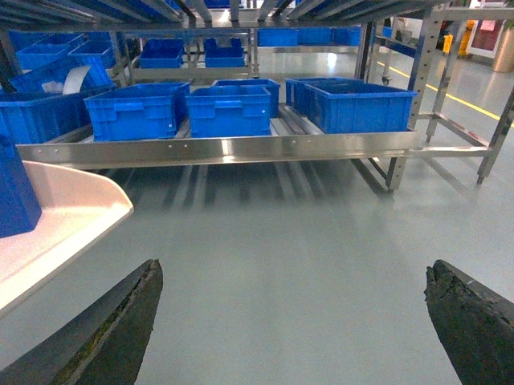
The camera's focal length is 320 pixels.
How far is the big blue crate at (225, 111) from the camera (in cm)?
121.5
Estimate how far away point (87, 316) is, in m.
0.074
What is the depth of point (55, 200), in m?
0.306
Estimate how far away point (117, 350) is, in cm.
7.5
